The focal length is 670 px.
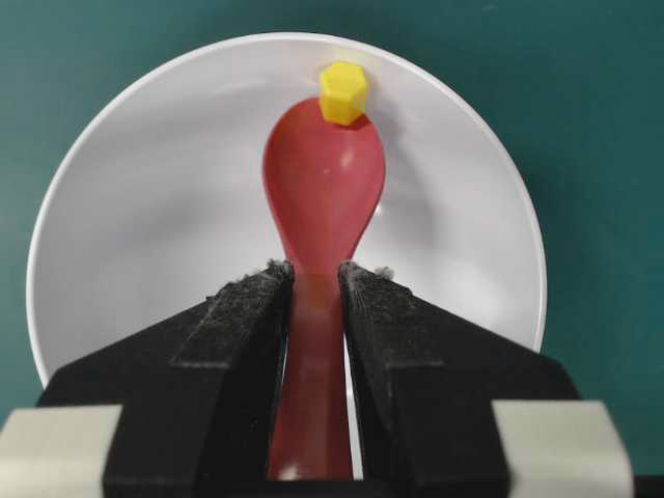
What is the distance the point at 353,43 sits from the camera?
20.8 cm

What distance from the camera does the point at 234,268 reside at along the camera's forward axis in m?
0.254

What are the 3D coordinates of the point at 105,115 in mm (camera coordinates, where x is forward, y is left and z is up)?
(206, 68, 44)

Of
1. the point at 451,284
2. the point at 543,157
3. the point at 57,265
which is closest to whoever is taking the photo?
the point at 57,265

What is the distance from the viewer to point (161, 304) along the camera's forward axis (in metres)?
0.240

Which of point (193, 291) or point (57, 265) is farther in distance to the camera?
point (193, 291)

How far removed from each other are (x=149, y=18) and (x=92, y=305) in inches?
5.25

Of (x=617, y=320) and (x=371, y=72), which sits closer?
(x=371, y=72)

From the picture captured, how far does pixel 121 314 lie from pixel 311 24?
14.3cm

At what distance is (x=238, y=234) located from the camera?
255mm

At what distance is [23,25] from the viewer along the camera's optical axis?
0.283m

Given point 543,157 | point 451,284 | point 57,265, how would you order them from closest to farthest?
point 57,265 < point 451,284 < point 543,157

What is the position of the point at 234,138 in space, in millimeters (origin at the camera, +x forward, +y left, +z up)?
(241, 33, 43)

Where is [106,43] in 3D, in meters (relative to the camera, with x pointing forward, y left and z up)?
(0.282, 0.093, 0.090)

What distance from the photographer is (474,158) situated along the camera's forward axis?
21.6 centimetres

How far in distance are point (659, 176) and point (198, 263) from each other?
185mm

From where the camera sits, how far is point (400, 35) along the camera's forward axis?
0.280 m

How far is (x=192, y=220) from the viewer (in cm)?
24.7

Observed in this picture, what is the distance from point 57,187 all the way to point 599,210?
20.1 centimetres

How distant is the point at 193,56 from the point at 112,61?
0.089 meters

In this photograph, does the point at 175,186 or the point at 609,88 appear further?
the point at 609,88

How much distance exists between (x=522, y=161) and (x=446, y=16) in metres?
0.069

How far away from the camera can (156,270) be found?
240 millimetres
